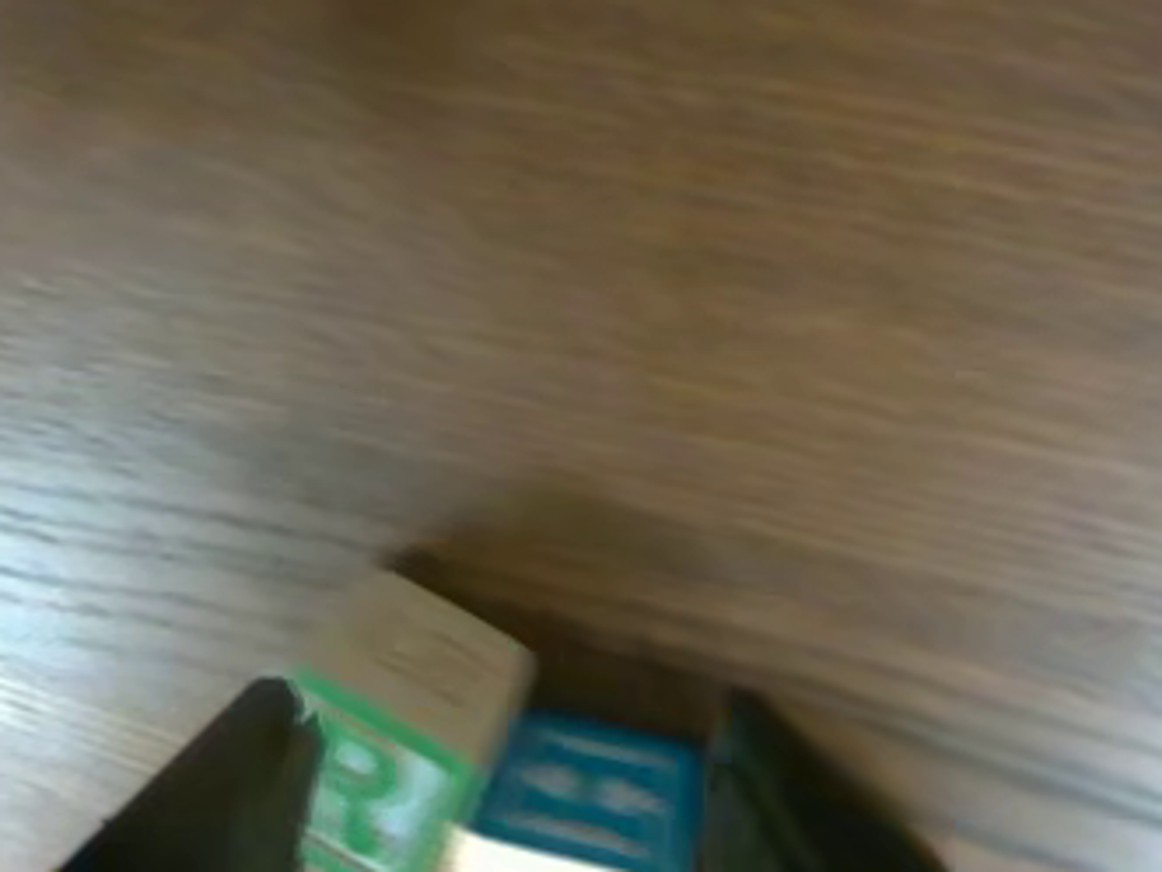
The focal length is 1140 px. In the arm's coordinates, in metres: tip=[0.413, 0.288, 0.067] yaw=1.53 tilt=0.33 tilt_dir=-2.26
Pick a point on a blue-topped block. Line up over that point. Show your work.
Blue-topped block: pixel (596, 786)
Where the gripper would land: (633, 456)
Offset right in the picture ≈ -0.001 m
Offset up in the picture ≈ -0.045 m
Picture right, in the arm's axes = (cos(yaw), sin(yaw)) = (cos(1.53), sin(1.53)) = (0.041, 0.999)
Picture up, in the arm's axes = (-sin(yaw), cos(yaw)) = (-0.999, 0.041)
Move = offset right * picture right + offset up * picture up = -0.001 * (0.041, 0.999) + (-0.045) * (-0.999, 0.041) = (0.045, -0.003) m
Goal = tip + move = (0.413, 0.288) + (0.045, -0.003) = (0.458, 0.285) m
Length of the move = sqrt(0.045^2 + (-0.003)^2) = 0.045 m
Lined up before moving (within 0.02 m)? 0.045 >= 0.02, so no
